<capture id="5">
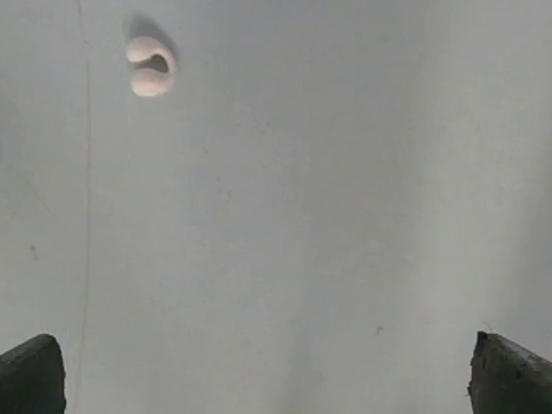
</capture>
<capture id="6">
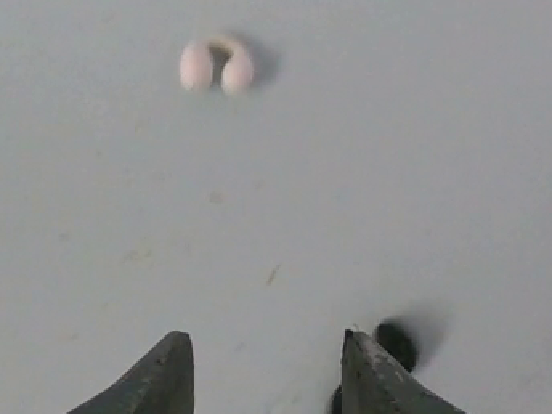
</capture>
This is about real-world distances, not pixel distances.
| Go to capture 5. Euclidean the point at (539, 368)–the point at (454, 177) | 213 mm |
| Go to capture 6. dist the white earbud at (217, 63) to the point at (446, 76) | 89 mm |
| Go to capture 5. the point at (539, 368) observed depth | 118 mm |
